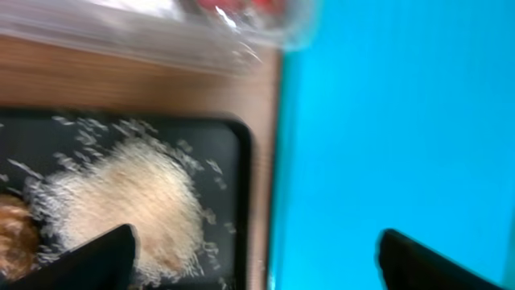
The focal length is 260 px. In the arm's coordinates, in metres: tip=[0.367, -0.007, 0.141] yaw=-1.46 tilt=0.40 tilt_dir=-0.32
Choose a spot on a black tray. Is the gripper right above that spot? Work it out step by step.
Black tray: pixel (36, 136)
Spot straight below the gripper: (229, 168)
Offset right in the image ≈ -0.155 m
Offset up in the image ≈ 0.029 m
Image right, in the arm's axes = (cos(yaw), sin(yaw)) = (cos(-1.46), sin(-1.46)) = (0.111, -0.994)
Image up, in the arm's axes = (-sin(yaw), cos(yaw)) = (0.994, 0.111)
Move = offset right × image right + offset up × image up = -0.155 × (0.111, -0.994) + 0.029 × (0.994, 0.111) = (0.012, 0.157) m
Goal = tip + move = (0.367, -0.007) + (0.012, 0.157) = (0.379, 0.150) m
Distance to move = √(0.012² + 0.157²) = 0.157 m
Lined up (within 0.02 m)? 0.157 ≥ 0.02, so no
